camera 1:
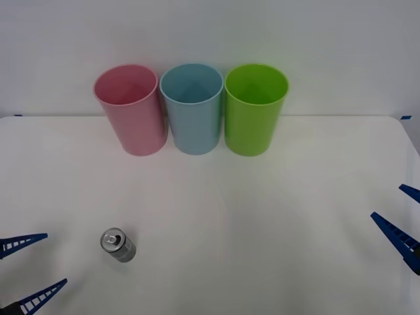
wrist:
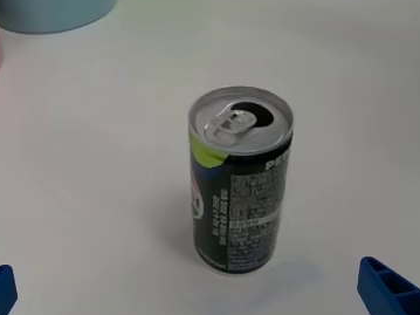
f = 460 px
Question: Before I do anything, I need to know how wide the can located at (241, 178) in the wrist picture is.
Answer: 5.0 cm

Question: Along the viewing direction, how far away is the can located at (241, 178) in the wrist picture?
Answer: 22.2 cm

